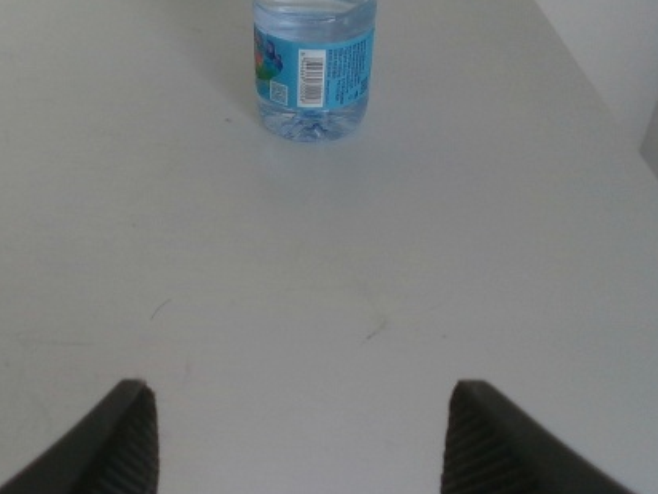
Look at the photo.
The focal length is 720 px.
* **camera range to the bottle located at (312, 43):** 0.37 m
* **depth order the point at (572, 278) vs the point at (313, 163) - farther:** the point at (313, 163)
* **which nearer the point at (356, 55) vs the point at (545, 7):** the point at (356, 55)
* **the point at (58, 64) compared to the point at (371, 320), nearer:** the point at (371, 320)
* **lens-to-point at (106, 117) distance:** 0.42 m
